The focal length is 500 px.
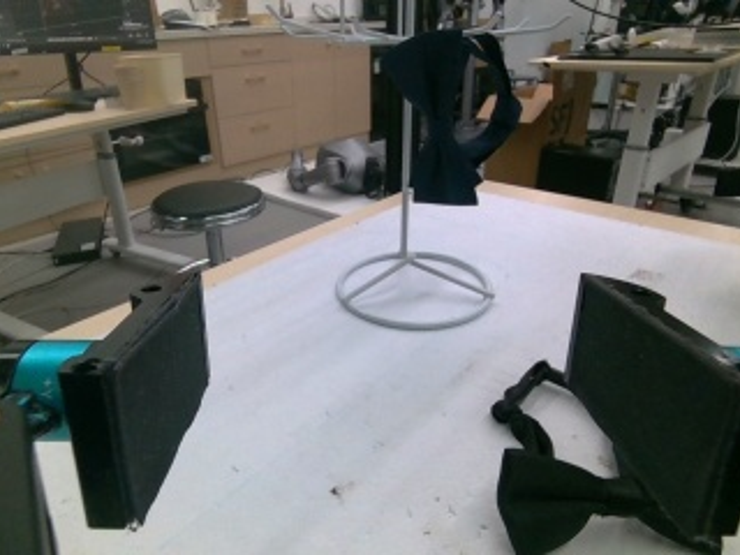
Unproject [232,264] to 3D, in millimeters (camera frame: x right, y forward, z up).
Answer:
(-154, 551, 14)

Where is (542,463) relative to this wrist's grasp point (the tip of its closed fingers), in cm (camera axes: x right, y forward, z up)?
(7.4, 11.5, -7.6)

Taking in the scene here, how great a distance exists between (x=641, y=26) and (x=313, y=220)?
1.654 meters

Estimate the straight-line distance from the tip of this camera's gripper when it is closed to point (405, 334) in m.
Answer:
0.279

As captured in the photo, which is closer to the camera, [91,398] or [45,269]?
[91,398]

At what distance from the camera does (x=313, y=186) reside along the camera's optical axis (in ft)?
8.958

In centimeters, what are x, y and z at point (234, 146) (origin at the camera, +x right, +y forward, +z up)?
(-80.0, 291.2, 77.1)

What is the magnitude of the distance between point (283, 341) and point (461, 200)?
0.167 metres

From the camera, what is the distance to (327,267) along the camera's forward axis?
493 millimetres

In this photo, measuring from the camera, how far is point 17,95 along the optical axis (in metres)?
2.012

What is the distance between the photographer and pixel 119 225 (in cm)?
190.9

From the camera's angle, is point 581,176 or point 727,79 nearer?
point 581,176

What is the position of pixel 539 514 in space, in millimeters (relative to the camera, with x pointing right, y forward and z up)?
(75, 227, -105)

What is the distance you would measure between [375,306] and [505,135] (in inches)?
6.62

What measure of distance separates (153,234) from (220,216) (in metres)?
1.133

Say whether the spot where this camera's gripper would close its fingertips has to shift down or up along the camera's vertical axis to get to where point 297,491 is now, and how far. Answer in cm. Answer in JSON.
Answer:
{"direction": "down", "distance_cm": 10.4}

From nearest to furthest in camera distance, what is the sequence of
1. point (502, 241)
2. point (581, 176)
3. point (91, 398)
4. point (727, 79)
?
point (91, 398) < point (502, 241) < point (581, 176) < point (727, 79)

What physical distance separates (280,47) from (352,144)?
887 millimetres

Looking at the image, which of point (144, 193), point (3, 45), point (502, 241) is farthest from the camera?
point (144, 193)

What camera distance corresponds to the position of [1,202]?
5.012 feet

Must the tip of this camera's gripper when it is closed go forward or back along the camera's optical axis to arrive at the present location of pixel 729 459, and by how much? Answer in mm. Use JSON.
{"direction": "back", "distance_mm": 46}

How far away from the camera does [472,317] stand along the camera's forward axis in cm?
40.6

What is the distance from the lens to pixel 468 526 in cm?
24.3

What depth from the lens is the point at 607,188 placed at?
2105mm

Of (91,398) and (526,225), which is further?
(526,225)

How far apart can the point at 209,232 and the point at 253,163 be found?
1.729 m

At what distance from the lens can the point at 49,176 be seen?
1652 millimetres
